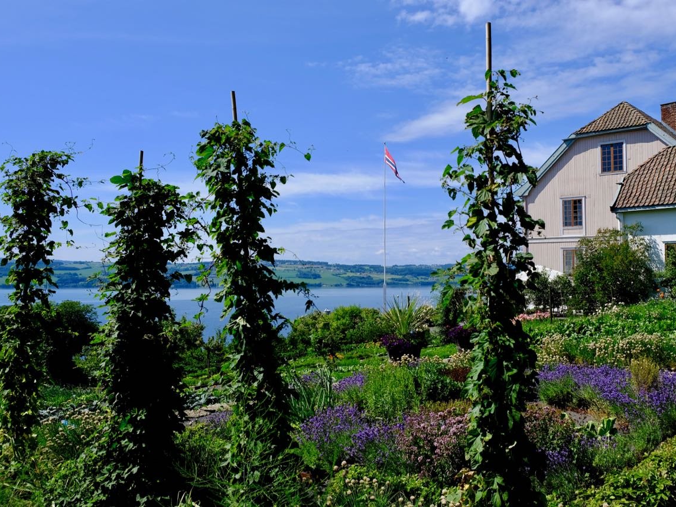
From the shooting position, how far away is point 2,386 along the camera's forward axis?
6.02m

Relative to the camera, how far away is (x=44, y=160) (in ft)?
20.4

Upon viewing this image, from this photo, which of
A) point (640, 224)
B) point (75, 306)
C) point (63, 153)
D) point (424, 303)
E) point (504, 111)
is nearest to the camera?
point (504, 111)

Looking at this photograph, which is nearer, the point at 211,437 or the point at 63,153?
the point at 211,437

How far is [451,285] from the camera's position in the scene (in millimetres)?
3627

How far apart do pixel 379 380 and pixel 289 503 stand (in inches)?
124

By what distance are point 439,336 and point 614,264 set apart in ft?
27.2

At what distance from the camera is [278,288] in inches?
180

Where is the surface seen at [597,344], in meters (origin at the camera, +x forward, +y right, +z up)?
(8.88, 4.52, -1.60)

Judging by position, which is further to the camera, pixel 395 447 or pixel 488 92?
pixel 395 447

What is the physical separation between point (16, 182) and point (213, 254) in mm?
3107

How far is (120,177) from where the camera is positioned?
4.63 meters

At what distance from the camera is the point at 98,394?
4.58 m

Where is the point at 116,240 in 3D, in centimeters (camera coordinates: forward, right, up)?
(460, -195, 12)

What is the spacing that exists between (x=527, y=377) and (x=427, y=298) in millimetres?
13382

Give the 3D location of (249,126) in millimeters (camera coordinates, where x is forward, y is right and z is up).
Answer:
(4659, -794, 1140)

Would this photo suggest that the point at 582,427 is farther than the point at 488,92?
Yes

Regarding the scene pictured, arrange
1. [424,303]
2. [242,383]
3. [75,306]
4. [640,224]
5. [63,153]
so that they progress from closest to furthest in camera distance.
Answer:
[242,383] < [63,153] < [75,306] < [424,303] < [640,224]

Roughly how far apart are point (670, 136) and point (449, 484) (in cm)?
2214

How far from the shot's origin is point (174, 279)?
4748mm

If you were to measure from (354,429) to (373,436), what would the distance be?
36cm

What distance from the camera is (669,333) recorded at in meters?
9.81

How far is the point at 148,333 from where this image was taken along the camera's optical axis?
178 inches
